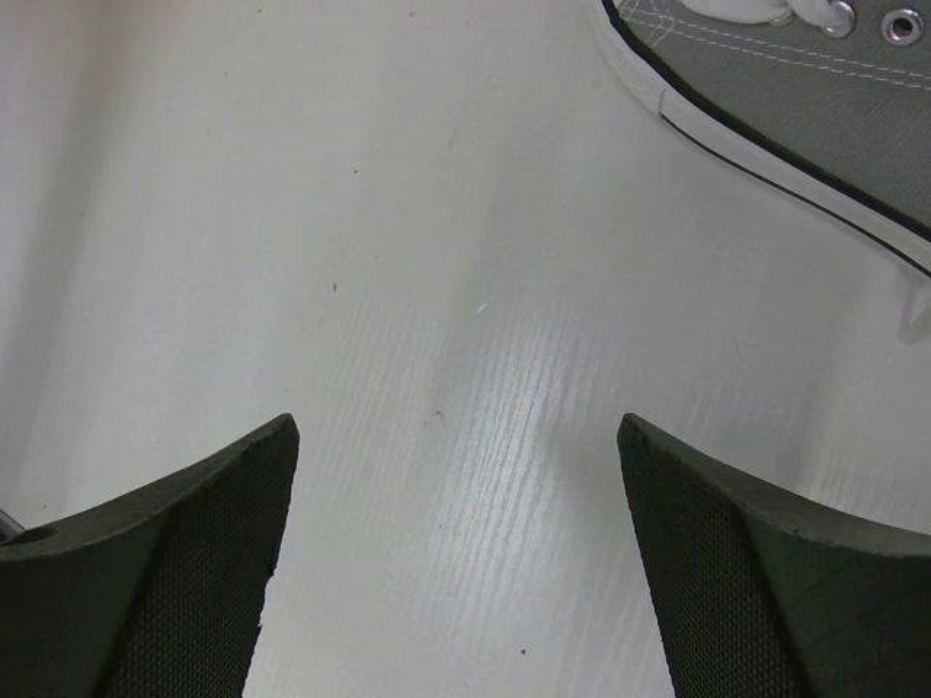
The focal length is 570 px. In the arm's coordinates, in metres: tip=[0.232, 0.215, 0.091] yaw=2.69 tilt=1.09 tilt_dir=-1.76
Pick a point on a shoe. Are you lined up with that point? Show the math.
Shoe: pixel (806, 93)
Going straight down, the gripper lands at: (548, 433)
Error right in the picture ≈ 0.092 m
Error up in the picture ≈ 0.095 m
Picture right, in the arm's axes = (cos(yaw), sin(yaw)) = (cos(2.69), sin(2.69)) = (-0.900, 0.436)
Picture up, in the arm's axes = (-sin(yaw), cos(yaw)) = (-0.436, -0.900)
Move = error right · picture right + error up · picture up = 0.092 · (-0.900, 0.436) + 0.095 · (-0.436, -0.900) = (-0.124, -0.045) m
Goal = tip + move = (0.232, 0.215) + (-0.124, -0.045) = (0.108, 0.170) m
Length of the move = √((-0.124)² + (-0.045)²) = 0.132 m
Lined up (within 0.02 m)? 0.132 ≥ 0.02, so no
